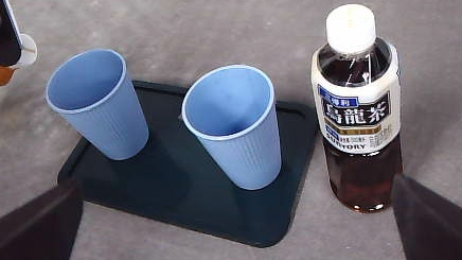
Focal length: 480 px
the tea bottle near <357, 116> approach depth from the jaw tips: 0.195 metres.
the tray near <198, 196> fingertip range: 0.370 metres.
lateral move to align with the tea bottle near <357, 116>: Right 0.083 metres.
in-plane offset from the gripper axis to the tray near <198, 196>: Left 0.039 metres; down 0.214 metres.
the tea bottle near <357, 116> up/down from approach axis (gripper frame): Down 0.073 metres.
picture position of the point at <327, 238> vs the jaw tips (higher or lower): Lower.
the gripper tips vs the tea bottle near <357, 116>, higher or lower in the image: Lower.
